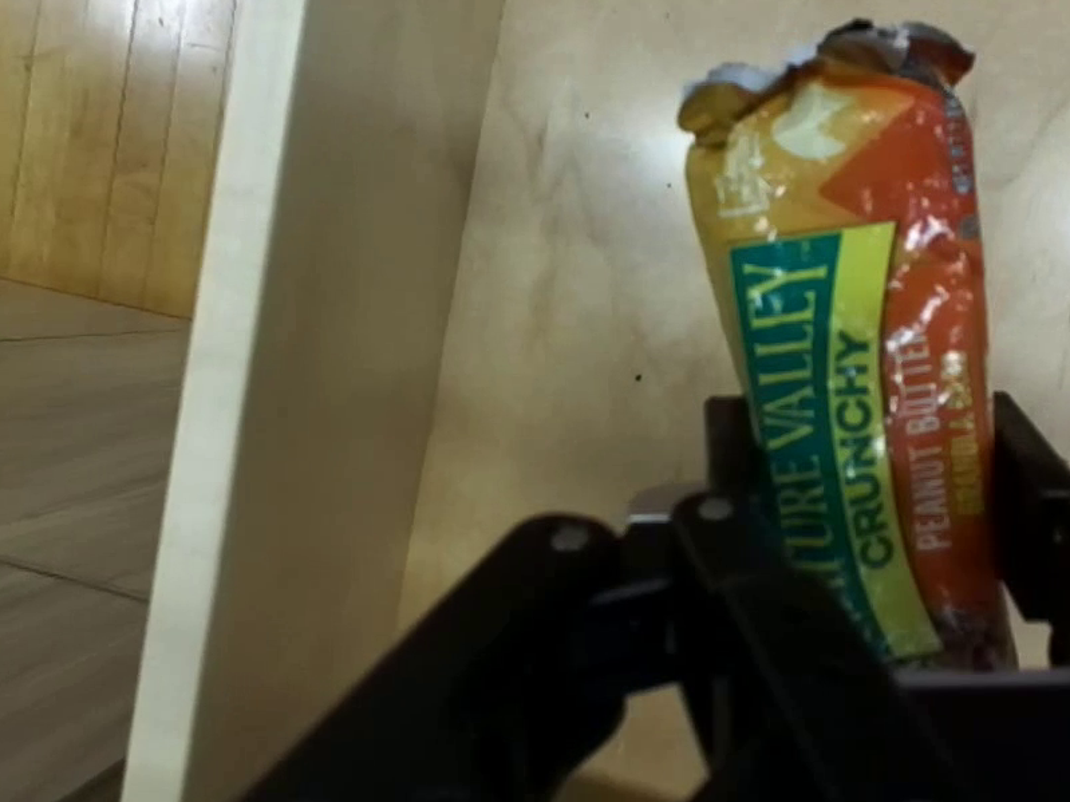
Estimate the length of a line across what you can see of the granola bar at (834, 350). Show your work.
Real size ≈ 3.8 cm
Opposite edges: (733, 358), (987, 340)
Size in pixels = √((987 − 733)² + (358 − 340)²) = 255 px
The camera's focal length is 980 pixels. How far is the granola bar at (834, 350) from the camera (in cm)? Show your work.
Depth = focal length × real size / size in pixels = 980 × 3.8 / 255 = 14.6 cm
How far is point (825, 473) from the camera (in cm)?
14.8
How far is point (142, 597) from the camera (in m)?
0.343
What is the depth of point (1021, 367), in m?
0.245
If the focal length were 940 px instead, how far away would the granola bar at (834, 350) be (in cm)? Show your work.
Depth = focal length × real size / size in pixels = 940 × 3.8 / 255 = 14.0 cm
